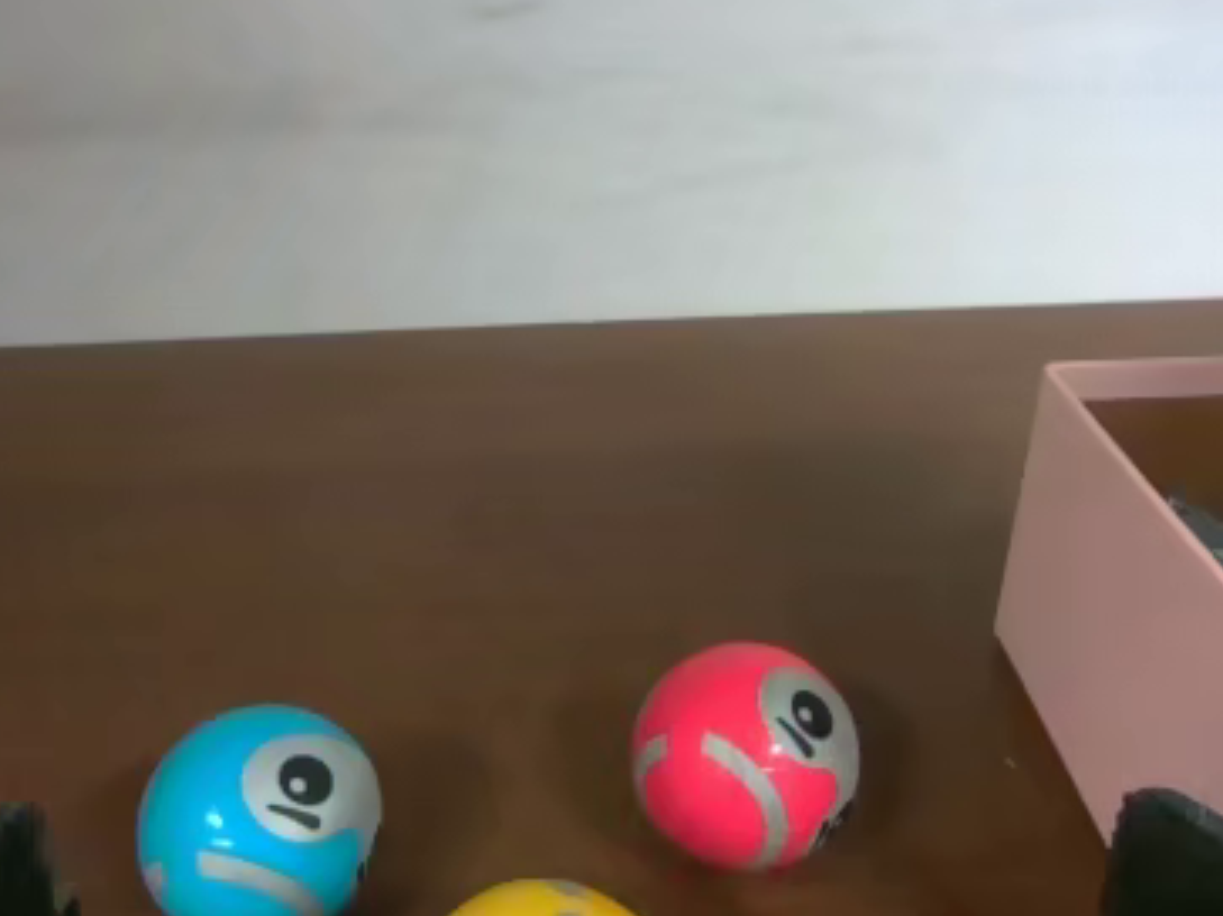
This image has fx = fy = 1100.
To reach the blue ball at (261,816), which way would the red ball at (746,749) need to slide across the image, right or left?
left

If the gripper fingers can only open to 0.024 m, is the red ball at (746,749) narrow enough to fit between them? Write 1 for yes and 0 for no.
0

